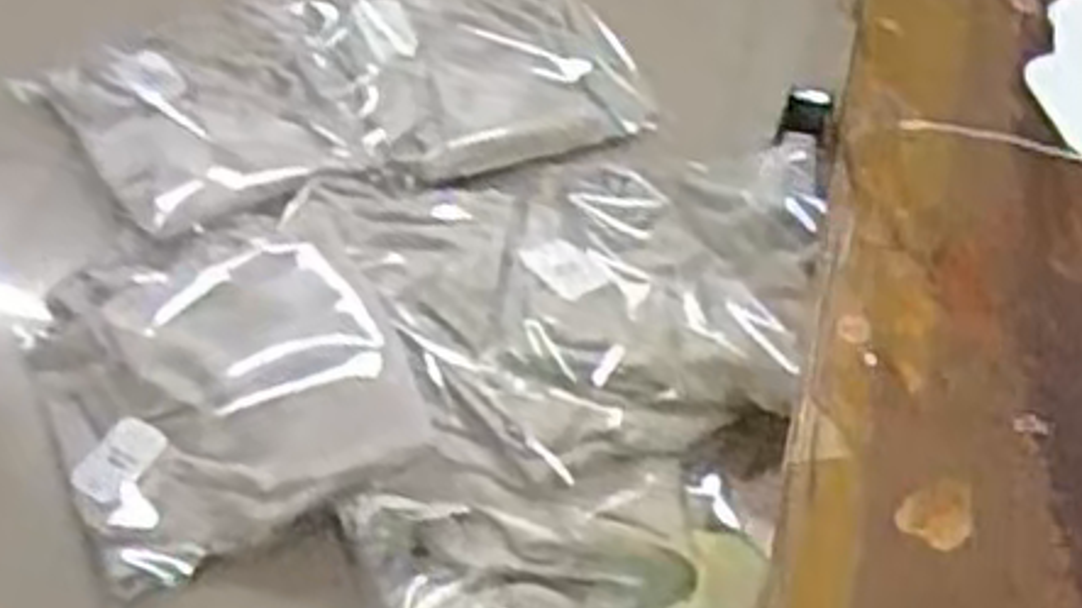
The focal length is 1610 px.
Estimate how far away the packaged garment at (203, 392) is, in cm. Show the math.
Edges: (63, 471), (394, 331)
Actual span ~ 28.6 cm
Span in the image = sqrt((394 - 63)**2 + (471 - 331)**2) = 359 px
Distance = focal length * actual span / span in the image = 1610 * 28.6 / 359 = 128.3 cm
